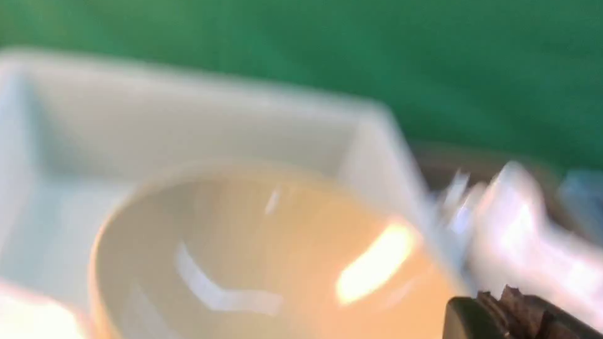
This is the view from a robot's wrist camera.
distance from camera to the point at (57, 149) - 56.9 centimetres
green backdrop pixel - (282, 28)
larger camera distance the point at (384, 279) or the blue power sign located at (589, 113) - Not found
